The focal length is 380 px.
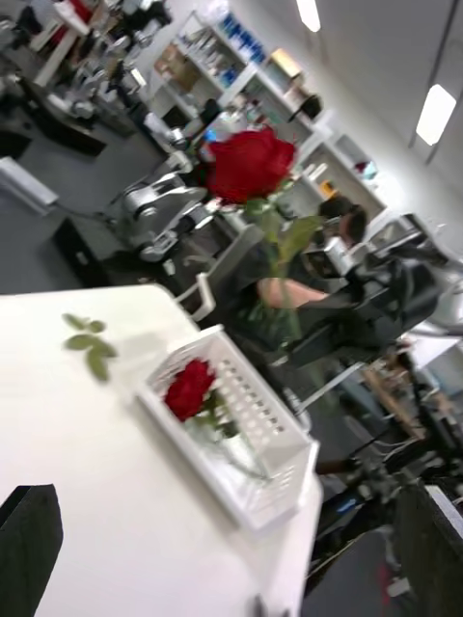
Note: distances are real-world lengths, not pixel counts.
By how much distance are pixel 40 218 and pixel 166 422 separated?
2.090m

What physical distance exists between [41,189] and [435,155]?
469.2 cm

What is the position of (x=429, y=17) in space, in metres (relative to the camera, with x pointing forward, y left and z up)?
(3.178, -1.699, 2.475)

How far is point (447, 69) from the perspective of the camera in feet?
11.242

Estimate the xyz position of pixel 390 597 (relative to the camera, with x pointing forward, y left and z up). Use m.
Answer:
(2.320, -0.997, -1.795)

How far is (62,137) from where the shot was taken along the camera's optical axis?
10.625ft

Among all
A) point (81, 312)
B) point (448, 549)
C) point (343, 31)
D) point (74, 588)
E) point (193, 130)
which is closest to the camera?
point (448, 549)

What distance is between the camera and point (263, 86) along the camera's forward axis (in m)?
5.408

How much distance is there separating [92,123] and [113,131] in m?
1.076

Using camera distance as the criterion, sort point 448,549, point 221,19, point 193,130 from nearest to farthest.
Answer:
point 448,549, point 193,130, point 221,19

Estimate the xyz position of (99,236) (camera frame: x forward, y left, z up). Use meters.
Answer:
(2.306, 0.791, 0.441)

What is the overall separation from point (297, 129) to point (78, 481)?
5806 millimetres

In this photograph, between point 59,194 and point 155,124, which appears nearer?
point 155,124

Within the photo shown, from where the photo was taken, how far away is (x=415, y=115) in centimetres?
449.8

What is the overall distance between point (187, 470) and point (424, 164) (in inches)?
219.24

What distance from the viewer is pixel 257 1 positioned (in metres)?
5.309

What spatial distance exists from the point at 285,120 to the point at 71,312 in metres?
5.571

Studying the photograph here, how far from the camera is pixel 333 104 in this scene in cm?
526.6

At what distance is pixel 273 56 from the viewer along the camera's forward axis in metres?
5.305

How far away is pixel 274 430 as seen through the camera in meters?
0.879

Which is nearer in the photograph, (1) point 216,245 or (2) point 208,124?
(2) point 208,124

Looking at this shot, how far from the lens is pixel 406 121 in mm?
4767
